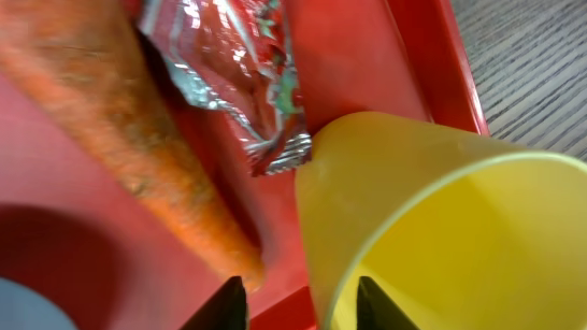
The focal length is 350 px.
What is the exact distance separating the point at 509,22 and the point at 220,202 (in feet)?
0.473

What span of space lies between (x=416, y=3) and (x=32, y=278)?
0.610 feet

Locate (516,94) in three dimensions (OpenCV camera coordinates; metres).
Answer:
(0.106, -0.034, 0.162)

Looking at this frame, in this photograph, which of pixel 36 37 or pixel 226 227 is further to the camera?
pixel 226 227

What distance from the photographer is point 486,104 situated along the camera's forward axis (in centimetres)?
16.1

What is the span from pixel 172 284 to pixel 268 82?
102mm

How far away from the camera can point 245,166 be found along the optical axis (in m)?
0.144

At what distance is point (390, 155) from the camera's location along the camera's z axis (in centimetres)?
8.6

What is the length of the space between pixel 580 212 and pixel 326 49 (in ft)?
0.314

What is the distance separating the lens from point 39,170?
130 mm

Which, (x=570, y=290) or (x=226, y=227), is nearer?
(x=570, y=290)

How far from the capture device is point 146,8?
103 mm

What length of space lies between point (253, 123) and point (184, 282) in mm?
85

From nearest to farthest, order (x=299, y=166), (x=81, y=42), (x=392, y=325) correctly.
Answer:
(x=392, y=325), (x=81, y=42), (x=299, y=166)

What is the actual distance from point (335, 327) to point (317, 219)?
27 millimetres

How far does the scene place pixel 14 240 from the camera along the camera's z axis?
5.42 inches

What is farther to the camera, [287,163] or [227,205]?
[227,205]

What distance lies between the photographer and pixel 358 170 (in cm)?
9.1

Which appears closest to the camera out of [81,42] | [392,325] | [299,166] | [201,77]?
[392,325]

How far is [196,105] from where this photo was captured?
0.401ft

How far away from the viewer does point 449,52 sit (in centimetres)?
13.0

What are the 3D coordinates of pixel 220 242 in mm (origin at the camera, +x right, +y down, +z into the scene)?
(-27, 29, 133)

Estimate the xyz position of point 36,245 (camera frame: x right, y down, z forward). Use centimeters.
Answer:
(-10.2, 3.2, 14.0)
